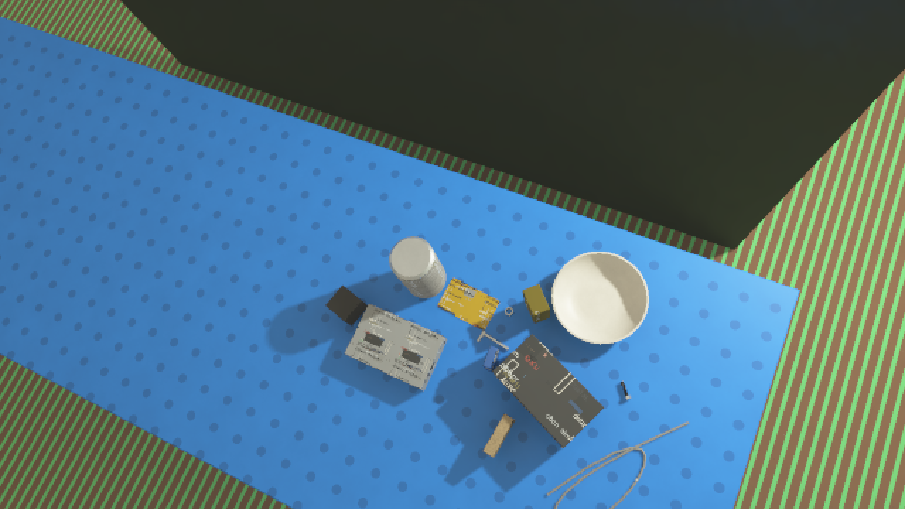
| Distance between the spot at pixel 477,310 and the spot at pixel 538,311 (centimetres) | 12 |
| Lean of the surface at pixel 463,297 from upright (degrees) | 90 |
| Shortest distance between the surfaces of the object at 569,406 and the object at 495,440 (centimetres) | 2 |
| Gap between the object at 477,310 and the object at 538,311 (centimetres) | 4 |
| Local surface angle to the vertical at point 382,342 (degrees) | 90 |
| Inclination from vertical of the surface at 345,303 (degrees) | 89 |
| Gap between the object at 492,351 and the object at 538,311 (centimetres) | 7 |
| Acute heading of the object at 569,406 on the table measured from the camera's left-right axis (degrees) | 48 |
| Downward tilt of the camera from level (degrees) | 71 |
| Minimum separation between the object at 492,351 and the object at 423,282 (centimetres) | 13 |
